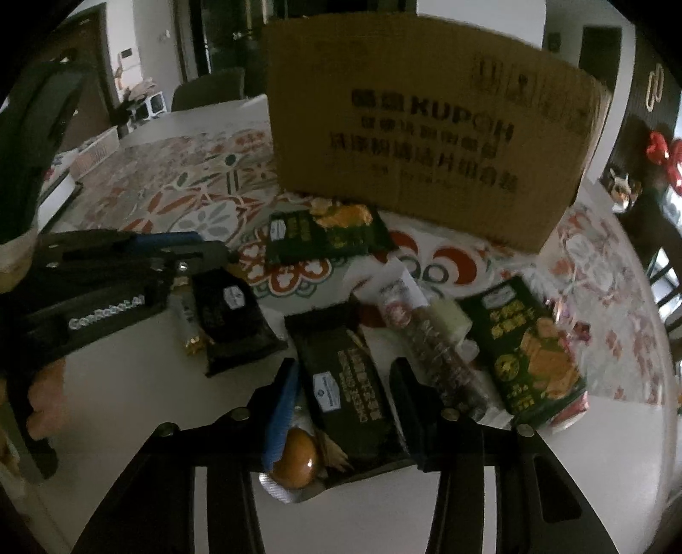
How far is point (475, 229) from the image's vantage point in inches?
7.00

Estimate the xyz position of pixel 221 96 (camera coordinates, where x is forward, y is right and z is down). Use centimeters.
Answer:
(58.7, -39.1, -62.3)

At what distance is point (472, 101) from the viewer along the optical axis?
0.348ft

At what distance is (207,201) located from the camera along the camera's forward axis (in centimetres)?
22.1

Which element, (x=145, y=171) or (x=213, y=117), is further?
(x=213, y=117)

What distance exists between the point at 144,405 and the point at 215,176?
249 millimetres

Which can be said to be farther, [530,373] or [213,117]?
[213,117]

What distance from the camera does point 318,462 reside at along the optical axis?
91 mm

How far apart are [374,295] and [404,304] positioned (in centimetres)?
2.0

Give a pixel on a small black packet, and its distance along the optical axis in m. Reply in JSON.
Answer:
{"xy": [235, 324], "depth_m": 0.127}

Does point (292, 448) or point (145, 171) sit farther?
point (145, 171)

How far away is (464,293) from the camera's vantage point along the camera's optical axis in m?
0.154

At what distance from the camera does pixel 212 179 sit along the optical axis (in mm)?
249

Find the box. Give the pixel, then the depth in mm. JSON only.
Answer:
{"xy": [419, 149], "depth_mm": 146}

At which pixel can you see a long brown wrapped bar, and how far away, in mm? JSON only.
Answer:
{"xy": [431, 345], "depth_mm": 122}

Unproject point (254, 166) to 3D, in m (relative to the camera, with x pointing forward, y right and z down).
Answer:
(0.259, -0.102, -0.143)

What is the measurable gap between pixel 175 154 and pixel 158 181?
102 millimetres

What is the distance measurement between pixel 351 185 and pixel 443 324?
0.124m

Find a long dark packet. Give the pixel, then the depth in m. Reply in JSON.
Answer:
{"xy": [350, 392], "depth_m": 0.109}

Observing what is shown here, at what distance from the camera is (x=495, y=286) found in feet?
0.456

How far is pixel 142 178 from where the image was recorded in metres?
0.286

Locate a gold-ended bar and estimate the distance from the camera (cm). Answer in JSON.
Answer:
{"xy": [188, 320], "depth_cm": 12.9}
